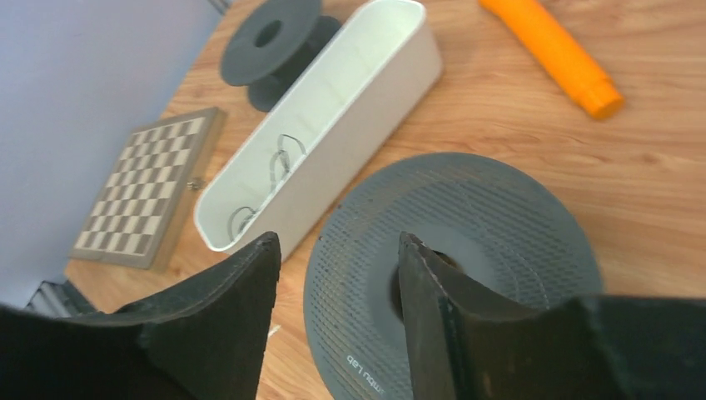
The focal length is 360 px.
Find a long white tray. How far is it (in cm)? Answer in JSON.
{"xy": [375, 79], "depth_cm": 35.6}
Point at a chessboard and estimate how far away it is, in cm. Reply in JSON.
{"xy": [151, 187], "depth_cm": 60.3}
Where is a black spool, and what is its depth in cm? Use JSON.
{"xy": [484, 225], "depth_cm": 23.1}
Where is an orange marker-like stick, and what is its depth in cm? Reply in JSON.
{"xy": [554, 49], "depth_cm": 32.4}
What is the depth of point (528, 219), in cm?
21.9
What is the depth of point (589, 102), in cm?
29.7
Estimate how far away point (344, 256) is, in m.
0.278
